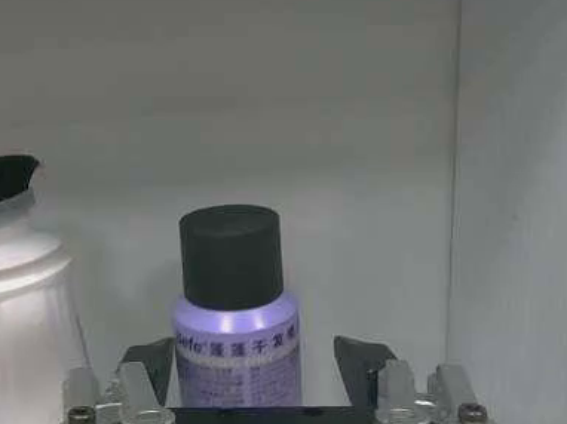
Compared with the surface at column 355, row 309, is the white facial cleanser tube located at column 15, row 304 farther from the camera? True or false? False
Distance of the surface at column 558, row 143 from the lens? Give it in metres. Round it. 0.18 m
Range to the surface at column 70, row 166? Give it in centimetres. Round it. 19 cm
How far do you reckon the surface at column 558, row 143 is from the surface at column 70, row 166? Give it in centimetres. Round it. 17 cm
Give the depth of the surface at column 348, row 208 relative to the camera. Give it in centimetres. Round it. 23 cm
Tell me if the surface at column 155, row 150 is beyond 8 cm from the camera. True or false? True
